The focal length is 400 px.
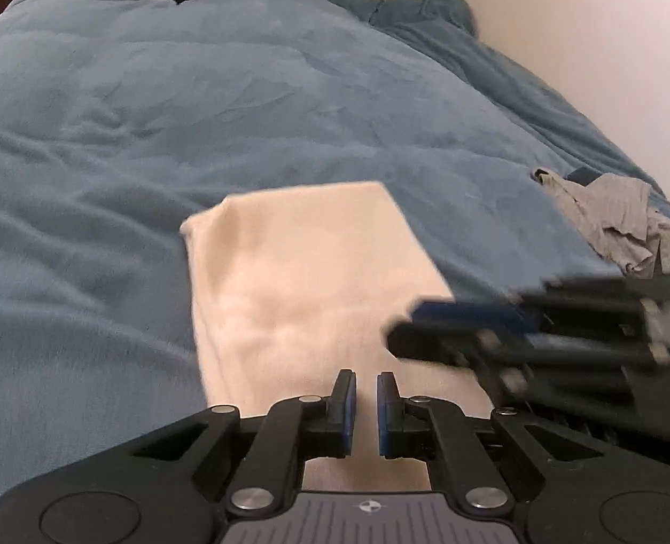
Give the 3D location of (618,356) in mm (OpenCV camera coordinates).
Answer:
(90, 26, 101)

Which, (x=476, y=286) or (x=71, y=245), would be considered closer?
(x=71, y=245)

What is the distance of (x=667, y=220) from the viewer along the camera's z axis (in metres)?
0.398

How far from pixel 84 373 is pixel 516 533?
163 millimetres

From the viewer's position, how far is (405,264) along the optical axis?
0.207 metres

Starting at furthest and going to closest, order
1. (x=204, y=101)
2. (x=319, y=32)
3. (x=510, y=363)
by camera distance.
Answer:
(x=319, y=32) → (x=204, y=101) → (x=510, y=363)

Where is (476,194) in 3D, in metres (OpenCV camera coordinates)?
(0.131, -0.074, 0.351)

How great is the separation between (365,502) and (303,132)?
1.153ft

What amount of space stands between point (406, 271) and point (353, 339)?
5.6cm

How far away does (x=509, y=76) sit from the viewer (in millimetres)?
982

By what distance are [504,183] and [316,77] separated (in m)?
0.261

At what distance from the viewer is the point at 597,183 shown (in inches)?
19.05

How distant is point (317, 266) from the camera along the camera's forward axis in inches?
7.58

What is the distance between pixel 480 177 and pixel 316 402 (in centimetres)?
33.6

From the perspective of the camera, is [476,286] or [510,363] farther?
[476,286]

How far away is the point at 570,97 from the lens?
3.293 ft

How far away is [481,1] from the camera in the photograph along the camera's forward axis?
1.279 meters

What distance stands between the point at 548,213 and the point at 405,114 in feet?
0.650

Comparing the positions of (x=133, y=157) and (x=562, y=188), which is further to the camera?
(x=562, y=188)

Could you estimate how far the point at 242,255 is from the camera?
194mm

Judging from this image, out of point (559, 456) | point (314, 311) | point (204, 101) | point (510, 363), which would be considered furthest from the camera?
point (204, 101)

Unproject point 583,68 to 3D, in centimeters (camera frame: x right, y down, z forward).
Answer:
(75.8, -65.7, 94.7)

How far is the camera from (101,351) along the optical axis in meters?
0.151
